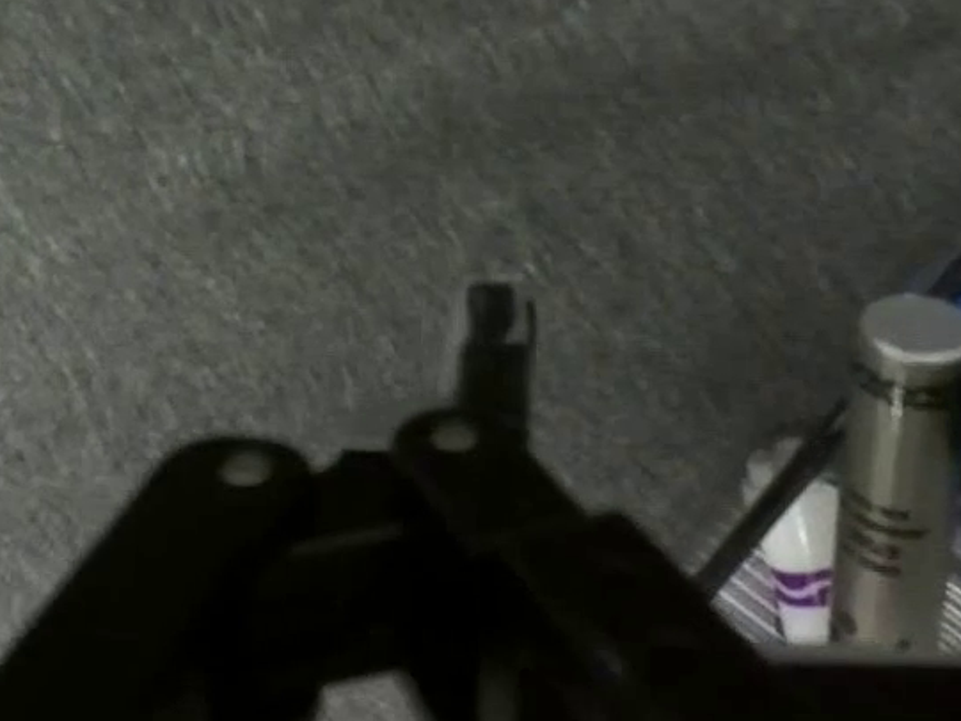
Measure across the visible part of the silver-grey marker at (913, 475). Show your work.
Real size ≈ 1.5 cm
Endpoints: (836, 466), (956, 480)
Apparent size = √((956 − 836)² + (480 − 466)²) = 121 px
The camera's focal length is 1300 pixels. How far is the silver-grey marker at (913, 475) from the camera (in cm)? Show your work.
Depth = focal length × real size ÷ apparent size = 1300 × 1.5 ÷ 121 = 16.1 cm
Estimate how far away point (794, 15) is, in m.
0.225
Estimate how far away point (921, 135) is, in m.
0.226
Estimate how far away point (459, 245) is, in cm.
23.8
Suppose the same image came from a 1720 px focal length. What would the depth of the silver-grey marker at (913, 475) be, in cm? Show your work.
Depth = focal length × real size ÷ apparent size = 1720 × 1.5 ÷ 121 = 21.3 cm
